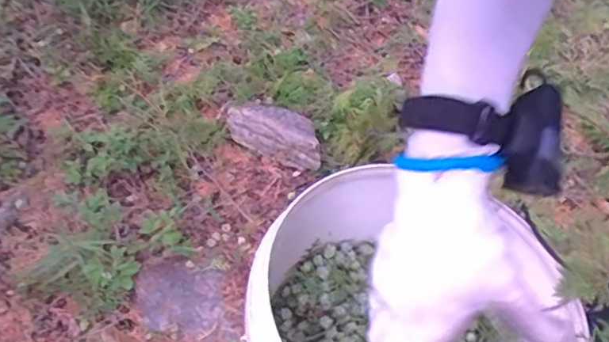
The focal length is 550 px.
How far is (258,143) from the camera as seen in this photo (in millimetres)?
1021

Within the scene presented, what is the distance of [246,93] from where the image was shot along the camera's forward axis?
1.109 metres

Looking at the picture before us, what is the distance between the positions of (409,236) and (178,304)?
544 mm

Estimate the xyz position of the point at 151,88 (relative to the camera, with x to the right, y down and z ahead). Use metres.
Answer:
(-0.291, -0.158, 1.064)

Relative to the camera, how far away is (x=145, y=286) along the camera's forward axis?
0.831 metres

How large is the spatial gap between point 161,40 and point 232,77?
7.97 inches

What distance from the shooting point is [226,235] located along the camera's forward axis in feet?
2.998

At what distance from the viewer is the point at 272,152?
1008 millimetres

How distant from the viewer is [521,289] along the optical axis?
1.135 ft

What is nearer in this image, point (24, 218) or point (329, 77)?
point (24, 218)

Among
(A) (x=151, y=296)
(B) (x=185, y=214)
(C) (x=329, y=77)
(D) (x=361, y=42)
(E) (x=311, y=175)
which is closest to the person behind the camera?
(A) (x=151, y=296)

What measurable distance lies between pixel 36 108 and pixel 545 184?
3.106 feet

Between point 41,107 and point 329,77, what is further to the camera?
point 329,77

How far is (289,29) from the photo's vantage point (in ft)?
4.194

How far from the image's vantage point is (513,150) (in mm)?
342

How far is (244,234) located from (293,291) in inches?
12.02

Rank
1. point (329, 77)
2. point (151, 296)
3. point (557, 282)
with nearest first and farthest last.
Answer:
point (557, 282) < point (151, 296) < point (329, 77)

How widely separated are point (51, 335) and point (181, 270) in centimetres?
19.5

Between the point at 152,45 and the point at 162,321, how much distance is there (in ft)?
2.068

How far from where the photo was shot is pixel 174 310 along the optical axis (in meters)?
0.814

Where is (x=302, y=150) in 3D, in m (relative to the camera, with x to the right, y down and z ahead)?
(-0.003, -0.038, 1.001)

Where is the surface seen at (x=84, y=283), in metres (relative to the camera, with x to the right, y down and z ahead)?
(-0.318, 0.163, 0.811)

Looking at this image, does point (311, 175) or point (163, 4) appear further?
point (163, 4)
